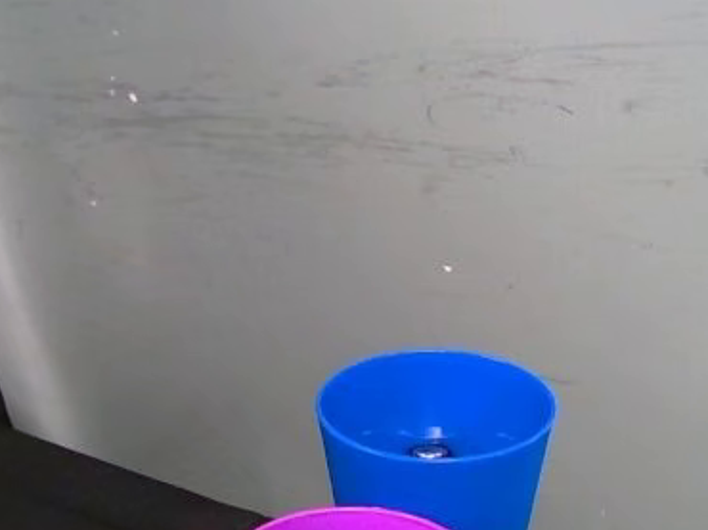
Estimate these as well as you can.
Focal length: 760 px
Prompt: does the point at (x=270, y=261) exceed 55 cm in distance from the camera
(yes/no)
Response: yes

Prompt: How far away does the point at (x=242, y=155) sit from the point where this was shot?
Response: 69 cm

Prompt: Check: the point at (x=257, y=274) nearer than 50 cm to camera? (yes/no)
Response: no

